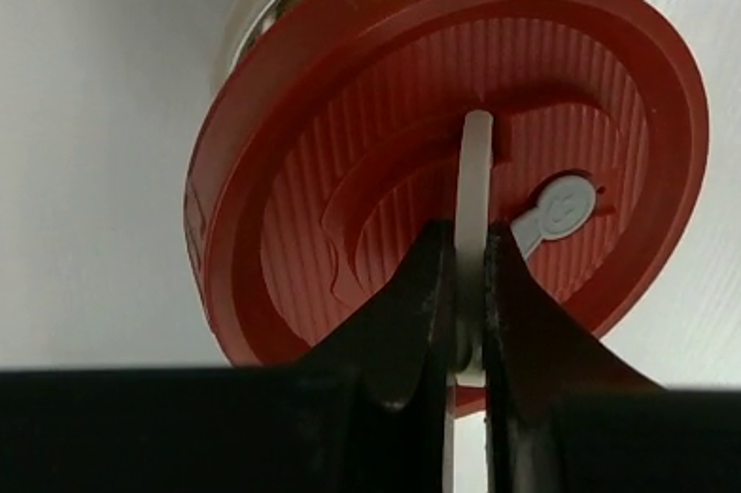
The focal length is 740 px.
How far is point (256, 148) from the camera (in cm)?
12.6
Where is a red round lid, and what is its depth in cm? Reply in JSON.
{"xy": [327, 148], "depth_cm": 13.4}
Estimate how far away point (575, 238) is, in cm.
16.8
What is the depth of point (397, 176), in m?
0.139
